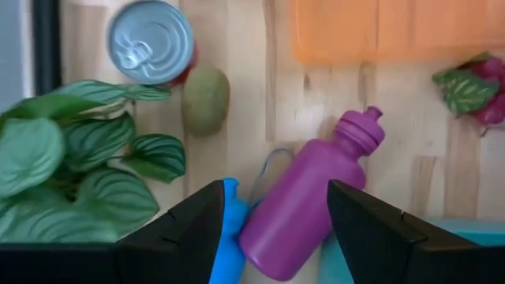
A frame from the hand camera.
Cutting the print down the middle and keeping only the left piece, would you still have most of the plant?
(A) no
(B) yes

B

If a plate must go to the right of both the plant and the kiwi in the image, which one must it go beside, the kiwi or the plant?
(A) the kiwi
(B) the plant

A

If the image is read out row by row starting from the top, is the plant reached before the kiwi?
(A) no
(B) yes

A

